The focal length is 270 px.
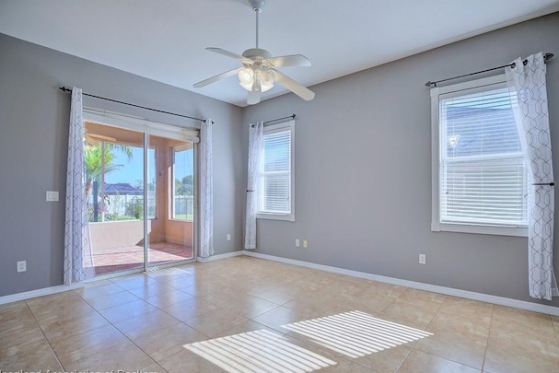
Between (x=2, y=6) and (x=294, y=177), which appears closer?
(x=2, y=6)

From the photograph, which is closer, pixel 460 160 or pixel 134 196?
pixel 460 160

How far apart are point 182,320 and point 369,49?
3.67 m

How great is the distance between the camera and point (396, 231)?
3.58m

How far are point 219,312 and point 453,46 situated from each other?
3996 mm

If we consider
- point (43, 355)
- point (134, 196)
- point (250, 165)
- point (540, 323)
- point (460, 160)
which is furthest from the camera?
point (250, 165)

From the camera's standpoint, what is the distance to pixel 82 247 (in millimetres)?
3472

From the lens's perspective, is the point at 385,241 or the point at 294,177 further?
the point at 294,177

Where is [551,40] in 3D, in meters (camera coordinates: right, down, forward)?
(2.71, -1.45, 2.67)

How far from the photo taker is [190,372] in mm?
1837

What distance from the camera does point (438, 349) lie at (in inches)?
81.4

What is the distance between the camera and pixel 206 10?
2.68 meters

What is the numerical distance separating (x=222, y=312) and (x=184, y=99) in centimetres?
356

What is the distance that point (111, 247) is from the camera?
4.11 m

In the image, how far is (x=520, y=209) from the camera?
2778mm

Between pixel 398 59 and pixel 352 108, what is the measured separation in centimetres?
84

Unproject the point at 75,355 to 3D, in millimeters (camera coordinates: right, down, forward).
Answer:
(-1520, 1256, 2050)

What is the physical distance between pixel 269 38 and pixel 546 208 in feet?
10.9

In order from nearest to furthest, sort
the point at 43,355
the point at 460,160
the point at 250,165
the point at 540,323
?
the point at 43,355 < the point at 540,323 < the point at 460,160 < the point at 250,165

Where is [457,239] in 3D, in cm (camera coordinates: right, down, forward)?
(208, 63, 313)

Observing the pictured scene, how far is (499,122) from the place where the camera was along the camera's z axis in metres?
2.91

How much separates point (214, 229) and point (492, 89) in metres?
4.55

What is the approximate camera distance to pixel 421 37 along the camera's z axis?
308cm
